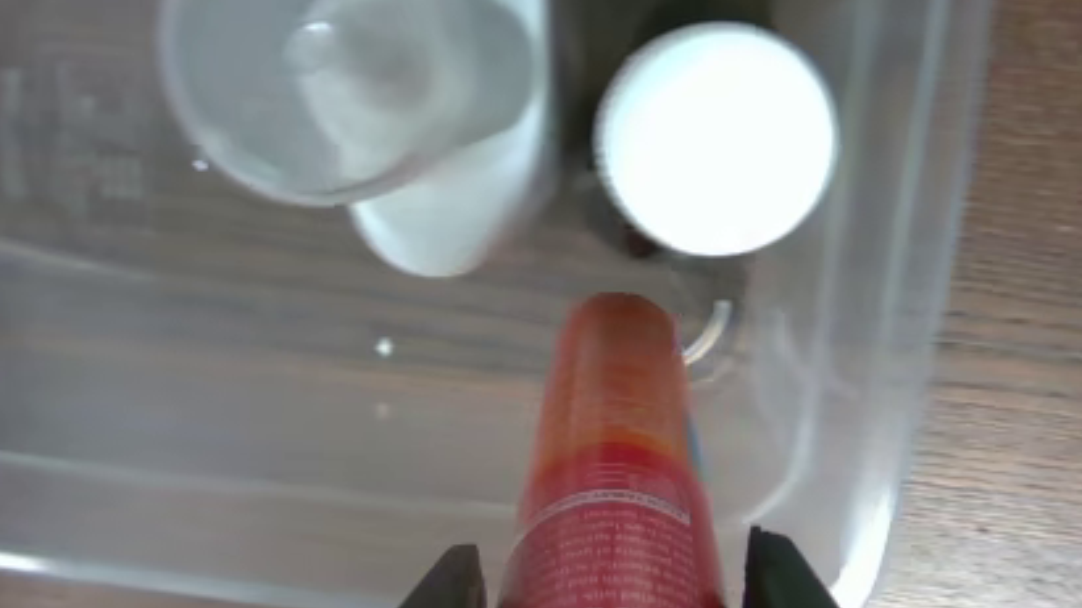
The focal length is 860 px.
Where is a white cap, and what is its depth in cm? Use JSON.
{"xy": [717, 135], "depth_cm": 10.8}
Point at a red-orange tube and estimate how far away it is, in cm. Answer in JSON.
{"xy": [614, 519], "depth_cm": 9.5}
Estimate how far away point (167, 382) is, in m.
0.248
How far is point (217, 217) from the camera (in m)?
0.236
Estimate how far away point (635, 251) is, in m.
0.229
